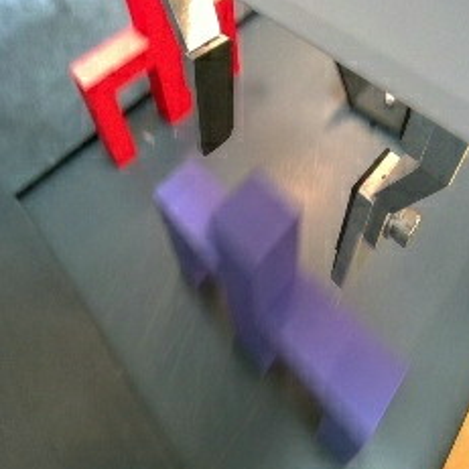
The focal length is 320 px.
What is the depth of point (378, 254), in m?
0.245
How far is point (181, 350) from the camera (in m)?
0.224
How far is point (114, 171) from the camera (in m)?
0.304
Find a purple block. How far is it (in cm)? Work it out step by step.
Pixel: (187, 199)
Endpoints: (178, 167), (216, 266)
Apparent size = sqrt((216 - 178)^2 + (266 - 167)^2) = 106 px
Physical size: about 6.2 cm
Depth = focal length * physical size / apparent size = 320 * 6.2 / 106 = 18.7 cm
